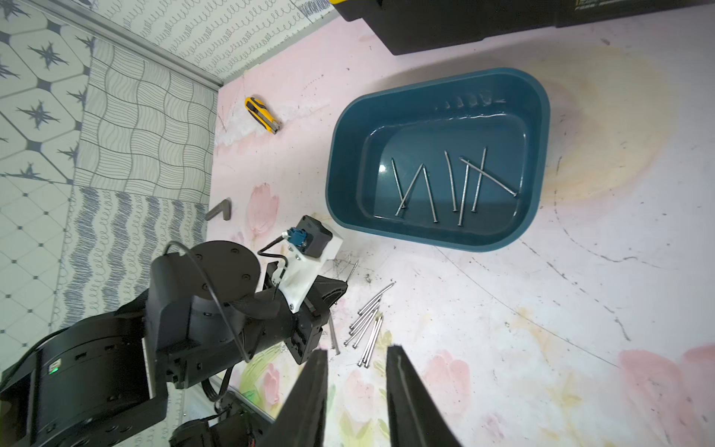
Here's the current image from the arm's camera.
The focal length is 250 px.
> how far do my fingers have to go to hit the boxed nails located at 480,174, each way
Use centimeters. Use signs: + is right and up and forward.
(+14.5, +0.0, +22.2)
